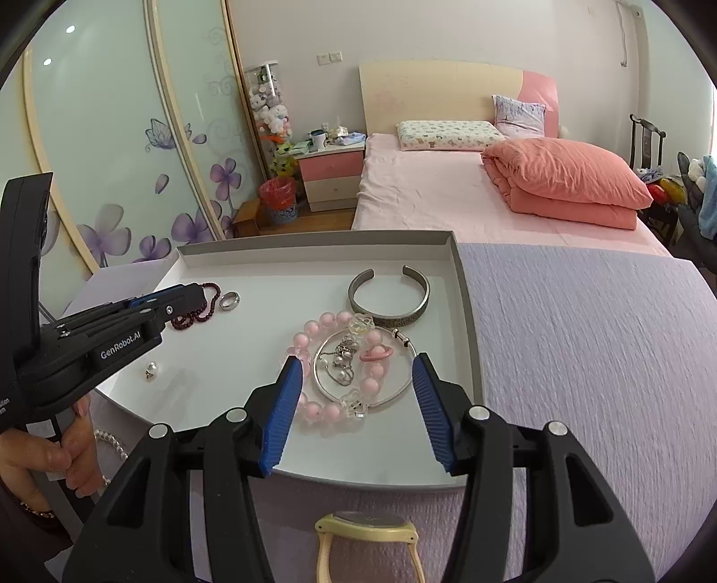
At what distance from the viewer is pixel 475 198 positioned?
3.168 feet

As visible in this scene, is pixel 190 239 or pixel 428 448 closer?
pixel 428 448

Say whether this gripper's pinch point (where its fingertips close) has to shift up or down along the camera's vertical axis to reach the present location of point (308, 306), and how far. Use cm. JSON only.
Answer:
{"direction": "up", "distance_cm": 2.3}

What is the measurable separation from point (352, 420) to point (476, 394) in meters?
0.077

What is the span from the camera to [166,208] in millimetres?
1092

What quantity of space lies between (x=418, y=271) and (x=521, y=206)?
34.56 inches

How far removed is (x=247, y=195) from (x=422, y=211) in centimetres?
142.6

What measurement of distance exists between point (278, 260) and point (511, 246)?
0.828 feet

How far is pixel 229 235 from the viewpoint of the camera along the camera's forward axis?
5.341 feet

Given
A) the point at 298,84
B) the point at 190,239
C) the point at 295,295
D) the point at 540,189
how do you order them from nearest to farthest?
the point at 295,295
the point at 540,189
the point at 190,239
the point at 298,84

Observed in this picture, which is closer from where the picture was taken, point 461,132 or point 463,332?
point 463,332

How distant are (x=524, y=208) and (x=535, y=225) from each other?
87mm

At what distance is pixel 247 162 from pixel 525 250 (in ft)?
6.689

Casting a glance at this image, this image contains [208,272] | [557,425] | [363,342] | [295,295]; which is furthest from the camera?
[208,272]

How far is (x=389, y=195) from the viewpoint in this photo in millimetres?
1042

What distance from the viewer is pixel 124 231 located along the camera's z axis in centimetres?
84.7

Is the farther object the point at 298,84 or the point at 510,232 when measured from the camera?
the point at 298,84

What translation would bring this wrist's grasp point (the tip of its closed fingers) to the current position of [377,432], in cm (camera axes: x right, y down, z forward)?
(1.1, 4.9, 2.3)

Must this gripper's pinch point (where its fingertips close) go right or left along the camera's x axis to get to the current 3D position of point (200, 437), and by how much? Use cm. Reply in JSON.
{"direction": "left", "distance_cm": 5.1}

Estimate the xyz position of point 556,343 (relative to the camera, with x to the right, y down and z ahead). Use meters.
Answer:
(0.157, 0.041, 0.174)

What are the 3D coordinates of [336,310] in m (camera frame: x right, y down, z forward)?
(-0.018, 0.016, 0.229)

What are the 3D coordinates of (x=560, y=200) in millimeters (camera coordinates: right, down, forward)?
(727, -326, 754)

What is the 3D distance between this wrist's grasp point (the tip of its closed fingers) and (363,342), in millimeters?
71

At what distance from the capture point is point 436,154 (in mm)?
1330

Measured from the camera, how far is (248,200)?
1.841 metres

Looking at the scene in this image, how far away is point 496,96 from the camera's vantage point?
1.354 meters

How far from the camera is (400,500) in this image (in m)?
0.120
